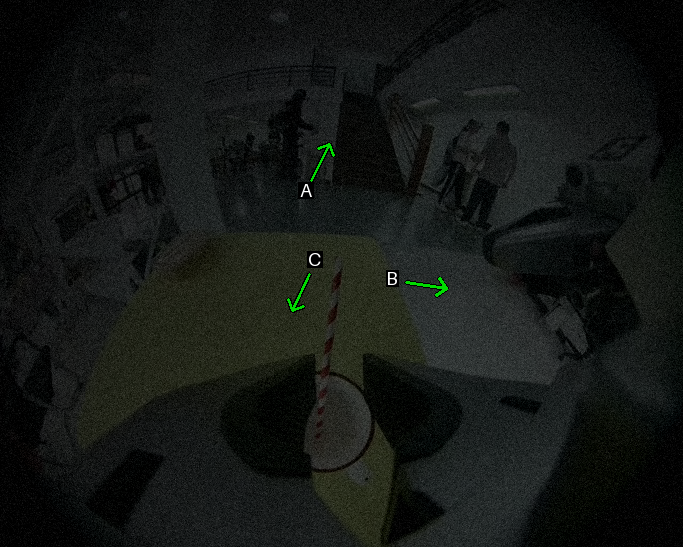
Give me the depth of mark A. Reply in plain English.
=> About 2065 millimeters from the camera.
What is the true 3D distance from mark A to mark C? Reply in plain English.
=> Just about 2731 millimeters.
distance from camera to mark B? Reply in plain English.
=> Mark B sits about 1097 millimeters away.
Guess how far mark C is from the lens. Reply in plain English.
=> I'd say 281 millimeters.
